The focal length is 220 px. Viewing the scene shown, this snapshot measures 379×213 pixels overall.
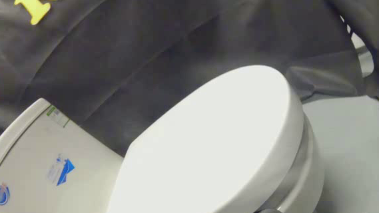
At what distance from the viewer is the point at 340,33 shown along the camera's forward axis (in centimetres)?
64.8

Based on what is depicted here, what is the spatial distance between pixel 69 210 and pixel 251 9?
101.0cm

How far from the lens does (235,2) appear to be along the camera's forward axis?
2.732ft

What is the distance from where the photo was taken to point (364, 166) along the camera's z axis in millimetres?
409

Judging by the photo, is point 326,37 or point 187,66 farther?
point 187,66

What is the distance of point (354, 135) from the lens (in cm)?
51.6

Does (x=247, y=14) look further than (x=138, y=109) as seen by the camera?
No

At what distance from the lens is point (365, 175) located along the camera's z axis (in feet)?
1.264

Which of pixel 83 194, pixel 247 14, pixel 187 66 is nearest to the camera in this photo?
pixel 83 194

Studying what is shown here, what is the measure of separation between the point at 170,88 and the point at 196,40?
0.285 m

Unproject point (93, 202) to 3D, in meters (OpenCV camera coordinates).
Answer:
(-0.252, 0.242, 0.433)

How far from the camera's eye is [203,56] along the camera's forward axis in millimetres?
977

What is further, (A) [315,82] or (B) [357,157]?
(A) [315,82]

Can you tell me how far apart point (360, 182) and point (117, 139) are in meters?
1.132

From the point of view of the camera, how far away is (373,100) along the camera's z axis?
0.567 metres

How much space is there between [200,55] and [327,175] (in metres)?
0.772

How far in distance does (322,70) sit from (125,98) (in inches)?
35.96

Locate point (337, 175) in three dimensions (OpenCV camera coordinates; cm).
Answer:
(39.6, 20.4, 45.1)

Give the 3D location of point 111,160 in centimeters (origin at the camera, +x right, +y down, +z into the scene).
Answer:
(-22.8, 15.8, 56.4)

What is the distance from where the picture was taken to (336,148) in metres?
0.525

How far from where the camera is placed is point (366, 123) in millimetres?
518

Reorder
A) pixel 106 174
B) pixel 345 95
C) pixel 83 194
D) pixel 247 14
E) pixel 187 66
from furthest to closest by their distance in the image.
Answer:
pixel 187 66 > pixel 247 14 > pixel 345 95 > pixel 106 174 > pixel 83 194

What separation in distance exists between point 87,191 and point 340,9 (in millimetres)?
985
